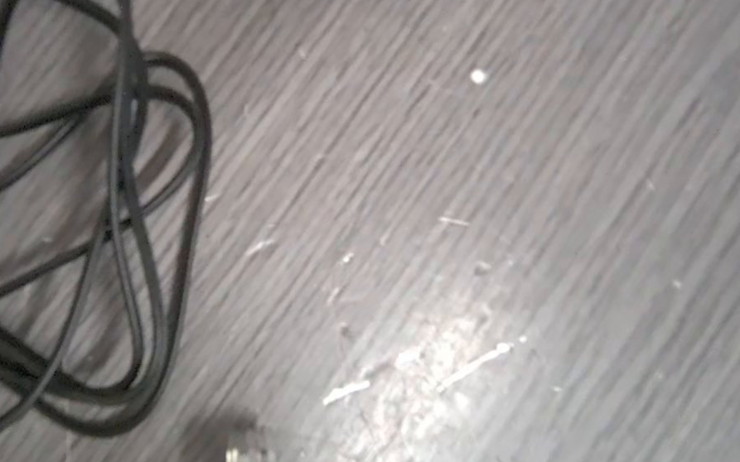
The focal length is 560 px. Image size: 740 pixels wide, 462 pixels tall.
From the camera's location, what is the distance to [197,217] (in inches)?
3.71

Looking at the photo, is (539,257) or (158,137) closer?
(158,137)

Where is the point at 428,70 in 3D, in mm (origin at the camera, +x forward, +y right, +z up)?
(114, 10, 28)

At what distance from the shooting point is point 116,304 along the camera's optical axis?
0.294 ft

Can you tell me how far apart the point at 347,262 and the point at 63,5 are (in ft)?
0.22

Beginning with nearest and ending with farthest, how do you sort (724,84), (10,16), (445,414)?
1. (10,16)
2. (445,414)
3. (724,84)

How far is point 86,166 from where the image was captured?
0.293 ft

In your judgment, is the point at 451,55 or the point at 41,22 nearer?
the point at 41,22

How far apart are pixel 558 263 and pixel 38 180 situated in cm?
9.9

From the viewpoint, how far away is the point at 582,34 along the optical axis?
0.411ft

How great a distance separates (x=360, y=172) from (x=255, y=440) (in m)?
0.05

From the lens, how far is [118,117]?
78mm

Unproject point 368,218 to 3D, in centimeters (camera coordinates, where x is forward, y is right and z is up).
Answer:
(10.7, -0.1, 0.2)

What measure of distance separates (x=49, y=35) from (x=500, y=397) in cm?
10.4

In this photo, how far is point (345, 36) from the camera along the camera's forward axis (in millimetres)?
108

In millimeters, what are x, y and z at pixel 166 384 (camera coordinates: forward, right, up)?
(89, -35, -25)

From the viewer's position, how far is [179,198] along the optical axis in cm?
9.5

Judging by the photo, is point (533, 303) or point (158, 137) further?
point (533, 303)

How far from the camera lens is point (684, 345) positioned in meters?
0.13

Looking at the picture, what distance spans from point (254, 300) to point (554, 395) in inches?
2.41

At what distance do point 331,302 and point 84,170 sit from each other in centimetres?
5.0

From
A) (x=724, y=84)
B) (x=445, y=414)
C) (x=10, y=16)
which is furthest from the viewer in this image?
(x=724, y=84)

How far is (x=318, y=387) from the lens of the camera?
0.334ft
